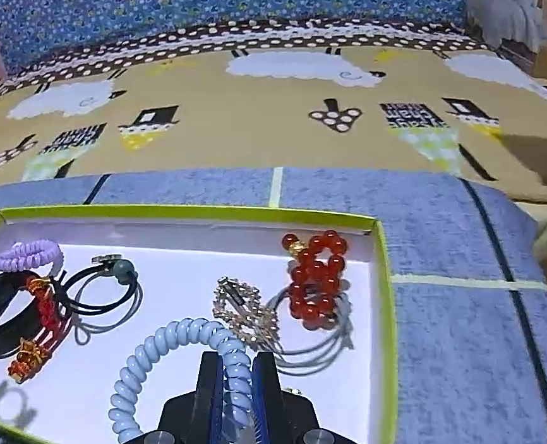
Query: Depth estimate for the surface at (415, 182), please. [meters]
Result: 0.292 m
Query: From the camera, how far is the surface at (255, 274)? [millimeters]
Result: 224 mm
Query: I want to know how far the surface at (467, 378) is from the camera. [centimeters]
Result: 16.3 cm
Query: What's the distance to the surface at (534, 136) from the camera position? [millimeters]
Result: 531 mm
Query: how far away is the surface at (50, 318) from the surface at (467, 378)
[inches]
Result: 8.8 in
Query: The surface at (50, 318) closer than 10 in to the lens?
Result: yes
